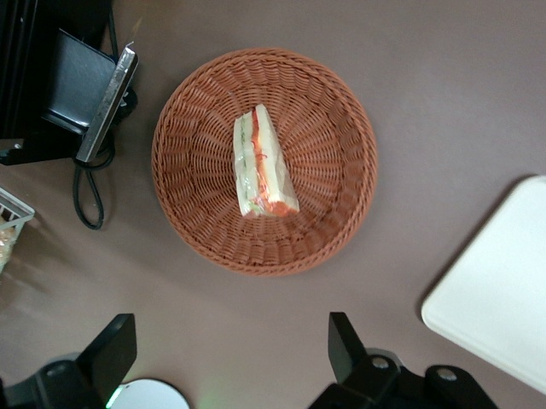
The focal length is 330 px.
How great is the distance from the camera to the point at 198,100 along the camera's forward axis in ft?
1.423

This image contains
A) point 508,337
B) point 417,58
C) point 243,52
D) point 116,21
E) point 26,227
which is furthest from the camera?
point 26,227

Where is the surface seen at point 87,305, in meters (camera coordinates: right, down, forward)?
(-0.331, 0.170, 0.579)

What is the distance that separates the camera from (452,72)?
16.53 inches

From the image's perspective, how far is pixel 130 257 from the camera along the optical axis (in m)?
0.545

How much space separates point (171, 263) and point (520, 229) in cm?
52.0

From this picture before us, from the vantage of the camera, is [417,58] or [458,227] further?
[458,227]

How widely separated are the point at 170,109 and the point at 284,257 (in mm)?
248

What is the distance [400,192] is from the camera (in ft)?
1.527

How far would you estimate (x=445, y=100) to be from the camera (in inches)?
16.87

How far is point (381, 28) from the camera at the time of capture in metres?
0.417

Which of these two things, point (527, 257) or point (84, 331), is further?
point (84, 331)

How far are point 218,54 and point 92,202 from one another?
0.303 m

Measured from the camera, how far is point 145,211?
52.1cm

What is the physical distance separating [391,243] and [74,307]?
21.63 inches

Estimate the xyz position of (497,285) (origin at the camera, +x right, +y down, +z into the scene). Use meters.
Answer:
(0.323, 0.112, 0.478)

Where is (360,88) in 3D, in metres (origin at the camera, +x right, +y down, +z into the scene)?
(0.113, -0.160, 0.438)

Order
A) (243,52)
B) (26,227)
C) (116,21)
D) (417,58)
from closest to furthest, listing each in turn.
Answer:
1. (243,52)
2. (417,58)
3. (116,21)
4. (26,227)

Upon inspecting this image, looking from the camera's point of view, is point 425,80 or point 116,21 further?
point 116,21

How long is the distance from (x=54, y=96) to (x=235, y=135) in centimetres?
23.7

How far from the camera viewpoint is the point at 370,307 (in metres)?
0.514

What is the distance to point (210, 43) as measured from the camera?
447 millimetres

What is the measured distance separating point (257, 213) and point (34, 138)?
0.971ft
